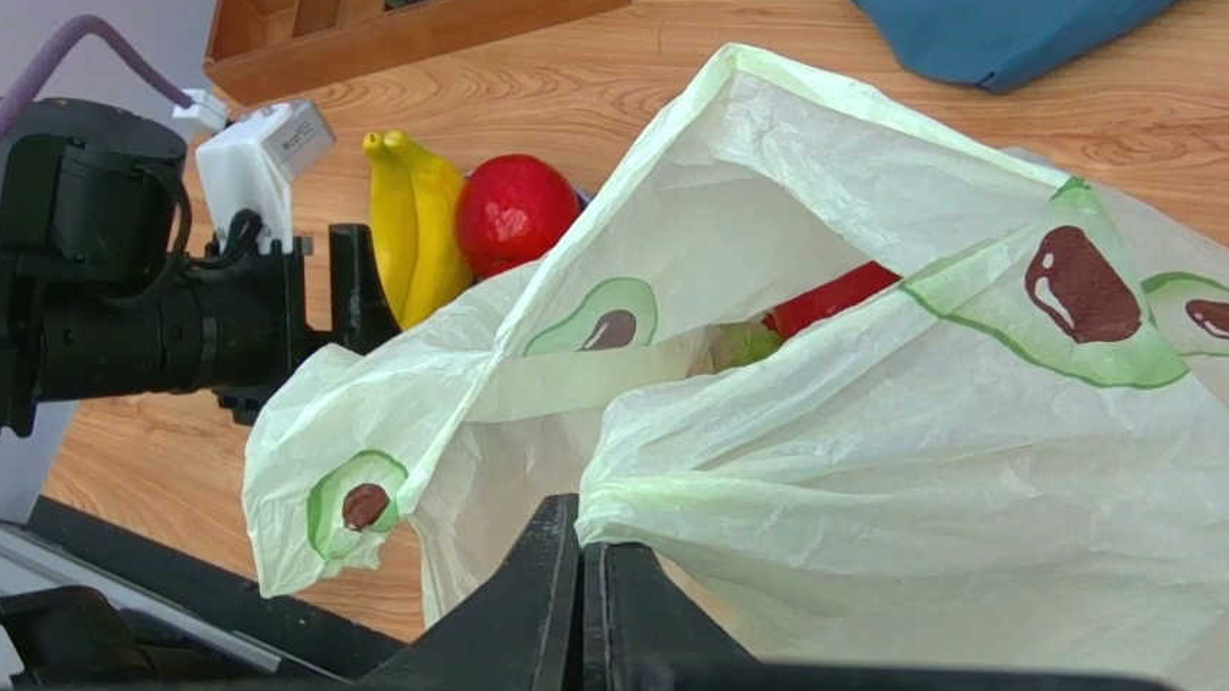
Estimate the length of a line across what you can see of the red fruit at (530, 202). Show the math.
Real size ≈ 7.4 cm
Endpoints: (455, 231), (572, 187)
Apparent size = √((572 − 455)² + (231 − 187)²) = 125 px
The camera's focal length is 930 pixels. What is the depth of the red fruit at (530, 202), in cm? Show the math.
Depth = focal length × real size / apparent size = 930 × 7.4 / 125 = 55.1 cm
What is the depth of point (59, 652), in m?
0.478
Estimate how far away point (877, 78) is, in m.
0.542
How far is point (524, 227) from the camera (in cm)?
53.5
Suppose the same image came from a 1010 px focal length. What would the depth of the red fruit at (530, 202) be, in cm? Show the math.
Depth = focal length × real size / apparent size = 1010 × 7.4 / 125 = 59.8 cm
